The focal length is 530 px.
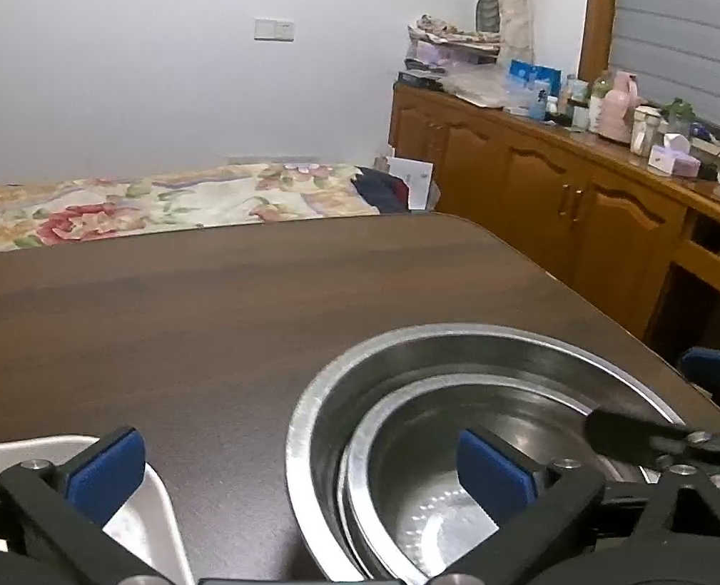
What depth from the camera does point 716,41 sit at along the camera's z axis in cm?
132.0

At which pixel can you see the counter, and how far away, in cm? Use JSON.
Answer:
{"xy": [156, 315], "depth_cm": 32.7}

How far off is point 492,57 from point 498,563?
2304 mm

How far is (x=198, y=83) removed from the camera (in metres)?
1.937

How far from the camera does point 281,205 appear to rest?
4.295 feet

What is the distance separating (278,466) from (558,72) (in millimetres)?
2012

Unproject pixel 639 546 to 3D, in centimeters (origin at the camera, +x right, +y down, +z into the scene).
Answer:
(4.2, 3.6, 6.5)

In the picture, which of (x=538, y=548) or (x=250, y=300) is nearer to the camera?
(x=538, y=548)

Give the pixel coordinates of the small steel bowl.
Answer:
(413, 479)

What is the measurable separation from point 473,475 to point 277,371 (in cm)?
17.7

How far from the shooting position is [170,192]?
1.312 metres

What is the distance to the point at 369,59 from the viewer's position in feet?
7.186

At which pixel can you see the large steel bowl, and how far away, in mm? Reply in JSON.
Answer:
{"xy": [479, 344], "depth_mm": 228}

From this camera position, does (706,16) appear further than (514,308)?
Yes

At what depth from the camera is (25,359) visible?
26.5 centimetres

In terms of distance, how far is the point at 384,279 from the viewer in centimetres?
41.3

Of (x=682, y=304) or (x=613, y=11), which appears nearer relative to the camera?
(x=682, y=304)

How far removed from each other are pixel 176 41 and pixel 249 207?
3.387 feet

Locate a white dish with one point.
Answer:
(156, 501)

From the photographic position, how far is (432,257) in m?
0.458

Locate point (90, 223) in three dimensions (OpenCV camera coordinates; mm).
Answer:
(-603, -161, 1094)
